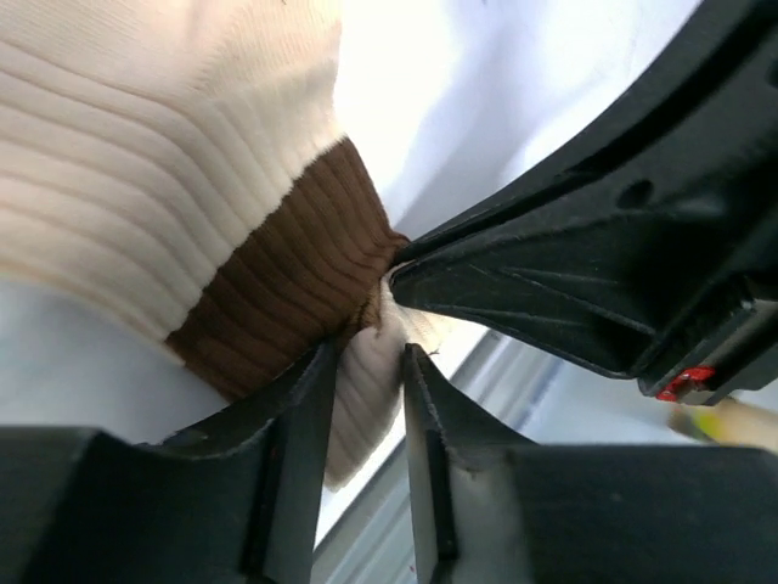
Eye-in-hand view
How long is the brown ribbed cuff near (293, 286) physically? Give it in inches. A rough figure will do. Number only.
3
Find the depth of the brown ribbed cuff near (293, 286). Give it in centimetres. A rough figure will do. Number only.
14
